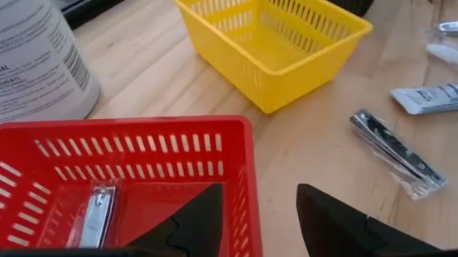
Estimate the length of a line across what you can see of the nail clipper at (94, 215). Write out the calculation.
True size ≈ 1.7 cm
Edges: (85, 213), (110, 220)
Size in pixels = √((110 − 85)² + (220 − 213)²) = 26 px
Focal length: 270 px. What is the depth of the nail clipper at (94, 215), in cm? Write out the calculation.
Depth = focal length × true size / size in pixels = 270 × 1.7 / 26 = 17.7 cm
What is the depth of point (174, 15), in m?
0.34
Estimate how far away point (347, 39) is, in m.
0.21
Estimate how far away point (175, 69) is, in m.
0.28
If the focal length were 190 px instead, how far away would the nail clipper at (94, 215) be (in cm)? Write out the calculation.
Depth = focal length × true size / size in pixels = 190 × 1.7 / 26 = 12.4 cm
